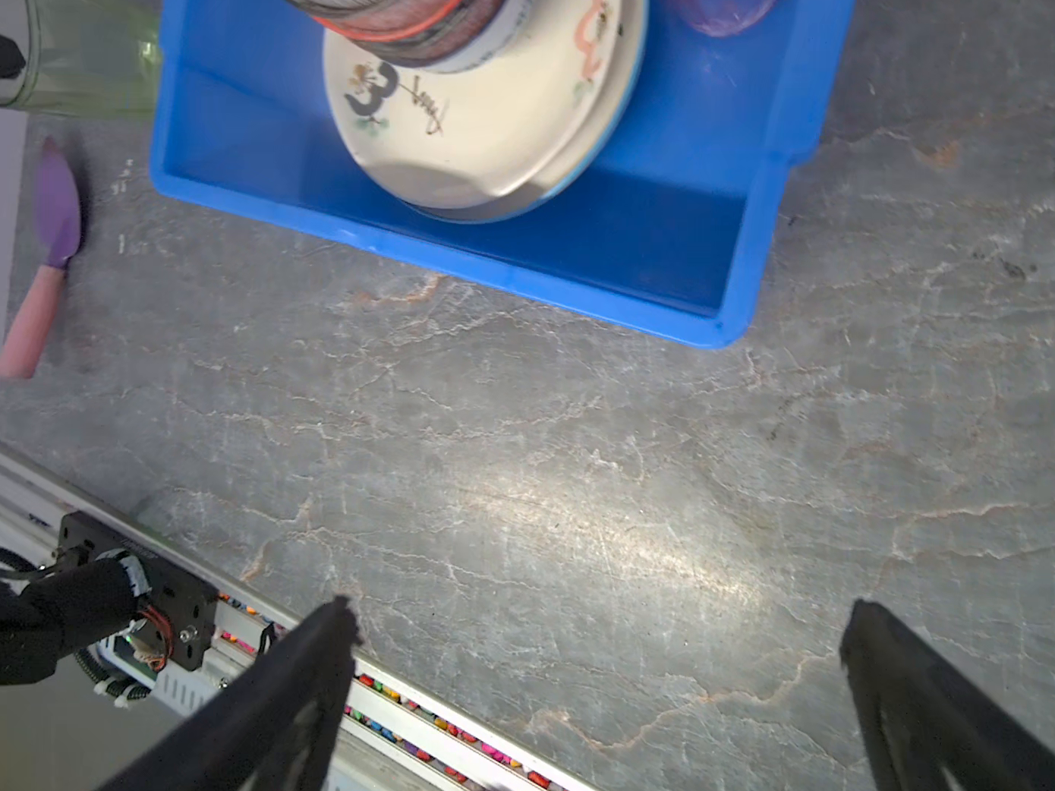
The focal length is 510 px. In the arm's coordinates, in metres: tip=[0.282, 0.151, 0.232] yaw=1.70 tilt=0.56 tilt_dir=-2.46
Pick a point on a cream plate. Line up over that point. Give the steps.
Cream plate: at (455, 137)
Going straight down, the gripper lands at: (708, 430)
Error right in the image ≈ -0.147 m
Error up in the image ≈ 0.166 m
Image right, in the arm's axes = (cos(yaw), sin(yaw)) = (cos(1.70), sin(1.70)) = (-0.129, 0.992)
Image up, in the arm's axes = (-sin(yaw), cos(yaw)) = (-0.992, -0.129)
Move = error right × image right + error up × image up = -0.147 × (-0.129, 0.992) + 0.166 × (-0.992, -0.129) = (-0.146, -0.167) m
New position = tip + move = (0.282, 0.151) + (-0.146, -0.167) = (0.136, -0.016) m
Length of the move = √((-0.146)² + (-0.167)²) = 0.222 m
Lined up to begin with (within 0.02 m)? 0.222 ≥ 0.02, so no
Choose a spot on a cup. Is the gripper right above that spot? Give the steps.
Cup: at (86, 39)
Going straight down, the gripper lands at: (708, 430)
Error right in the image ≈ -0.367 m
Error up in the image ≈ 0.225 m
Image right, in the arm's axes = (cos(yaw), sin(yaw)) = (cos(1.70), sin(1.70)) = (-0.129, 0.992)
Image up, in the arm's axes = (-sin(yaw), cos(yaw)) = (-0.992, -0.129)
Move = error right × image right + error up × image up = -0.367 × (-0.129, 0.992) + 0.225 × (-0.992, -0.129) = (-0.176, -0.393) m
New position = tip + move = (0.282, 0.151) + (-0.176, -0.393) = (0.106, -0.242) m
Length of the move = √((-0.176)² + (-0.393)²) = 0.431 m
Lined up (within 0.02 m)? 0.431 ≥ 0.02, so no
